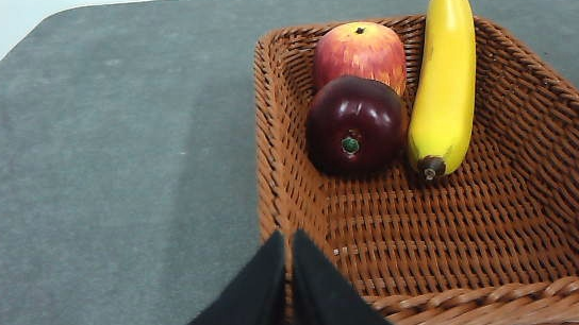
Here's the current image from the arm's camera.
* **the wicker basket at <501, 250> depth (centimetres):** 26.1
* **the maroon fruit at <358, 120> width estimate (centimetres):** 6.2
